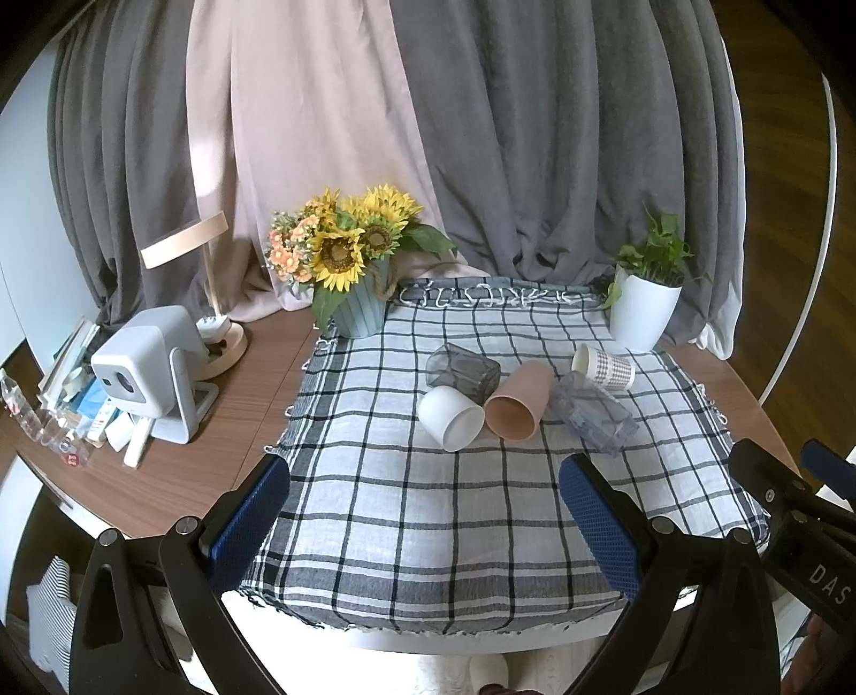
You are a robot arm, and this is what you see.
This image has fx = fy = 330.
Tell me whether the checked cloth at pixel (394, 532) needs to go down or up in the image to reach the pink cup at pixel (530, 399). Up
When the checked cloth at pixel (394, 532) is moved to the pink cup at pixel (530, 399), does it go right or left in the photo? Right
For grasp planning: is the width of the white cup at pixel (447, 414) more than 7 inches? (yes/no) No
